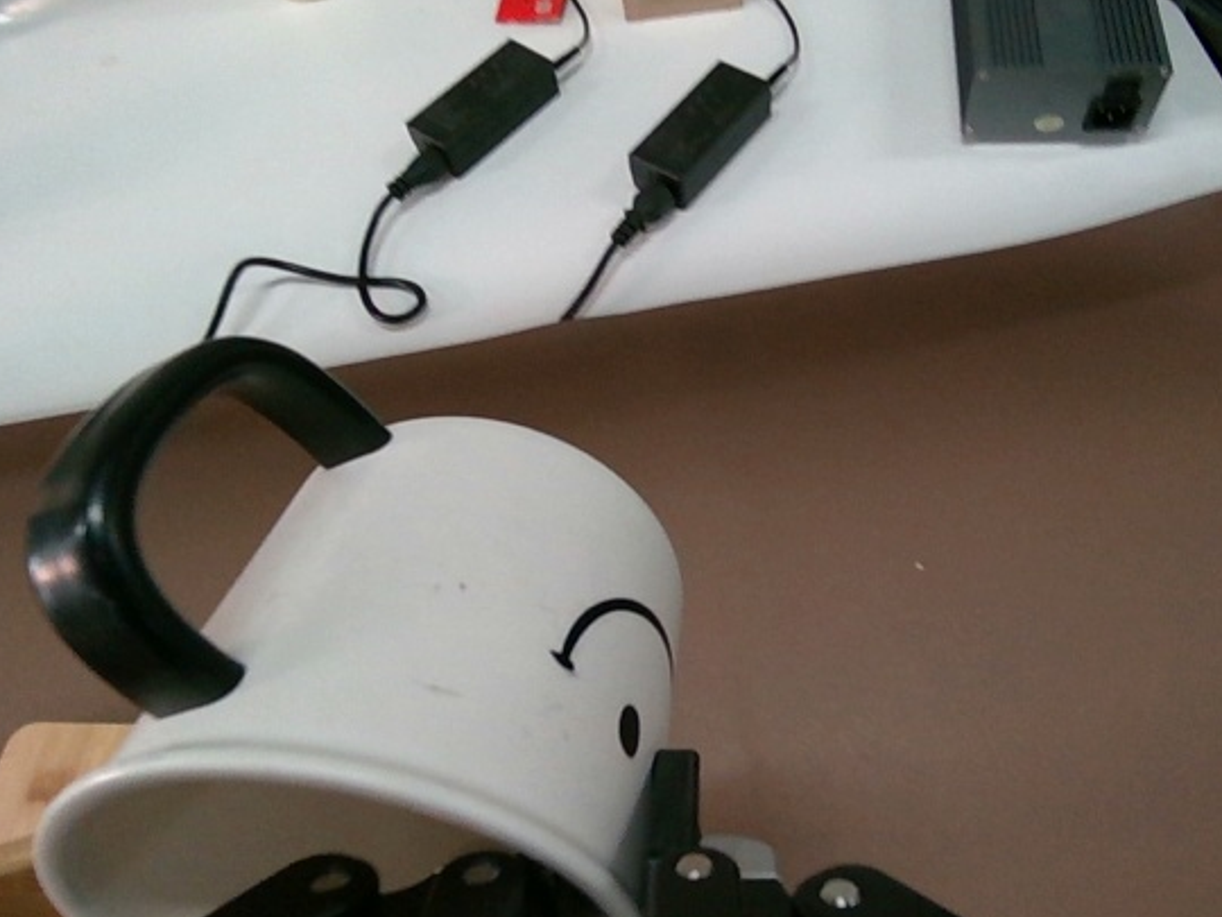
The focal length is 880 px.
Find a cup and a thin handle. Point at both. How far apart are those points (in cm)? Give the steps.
Cup: at (428, 678), depth ≈ 12.0 cm
Thin handle: at (107, 607), depth ≈ 10.2 cm
Gap across the image ≈ 3.5 cm
Depth gap = 12.0 - 10.2 = 1.8 cm
Distance = √(gap across the image² + depth gap²) = √(3.5² + 1.8²) = 3.9 cm
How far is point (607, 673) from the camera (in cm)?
14.0
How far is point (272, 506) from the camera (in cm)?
50.5
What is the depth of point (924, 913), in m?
0.105
